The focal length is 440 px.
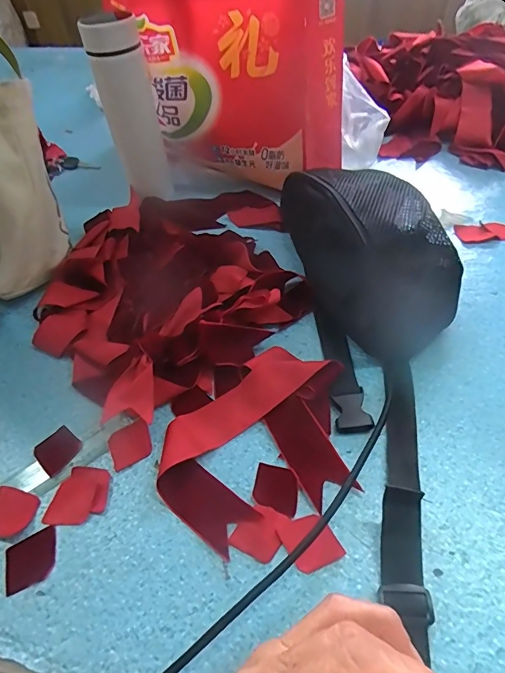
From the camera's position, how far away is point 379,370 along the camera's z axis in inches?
15.85

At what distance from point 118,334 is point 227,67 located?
0.332m

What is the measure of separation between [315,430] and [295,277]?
188 mm

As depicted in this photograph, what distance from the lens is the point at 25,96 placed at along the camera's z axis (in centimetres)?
42.2

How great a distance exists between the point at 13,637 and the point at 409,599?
251 mm

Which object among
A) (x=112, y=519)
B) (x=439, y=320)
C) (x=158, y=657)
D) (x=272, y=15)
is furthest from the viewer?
(x=272, y=15)

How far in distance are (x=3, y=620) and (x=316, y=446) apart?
24.4 centimetres

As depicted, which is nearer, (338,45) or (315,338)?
(315,338)

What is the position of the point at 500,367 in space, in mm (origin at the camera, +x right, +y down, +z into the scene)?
(222, 28, 397)

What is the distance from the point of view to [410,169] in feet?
2.036

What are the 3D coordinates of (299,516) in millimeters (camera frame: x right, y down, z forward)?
(34, 130, 319)

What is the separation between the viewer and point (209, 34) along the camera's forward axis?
0.477m

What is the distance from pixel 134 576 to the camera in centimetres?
30.1

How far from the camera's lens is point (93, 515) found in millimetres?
327

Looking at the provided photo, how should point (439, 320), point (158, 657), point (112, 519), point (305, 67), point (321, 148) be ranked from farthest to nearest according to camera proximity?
point (321, 148) > point (305, 67) > point (439, 320) > point (112, 519) > point (158, 657)

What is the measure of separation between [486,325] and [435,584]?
24.8 centimetres

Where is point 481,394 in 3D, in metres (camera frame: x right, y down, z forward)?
(0.196, 0.050, 0.379)

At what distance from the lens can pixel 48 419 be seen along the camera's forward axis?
39.0 centimetres

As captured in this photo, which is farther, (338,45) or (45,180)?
(338,45)

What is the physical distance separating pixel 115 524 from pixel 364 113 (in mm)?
601

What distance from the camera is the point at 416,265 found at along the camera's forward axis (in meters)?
0.414

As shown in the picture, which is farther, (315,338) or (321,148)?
(321,148)

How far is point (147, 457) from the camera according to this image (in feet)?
1.170
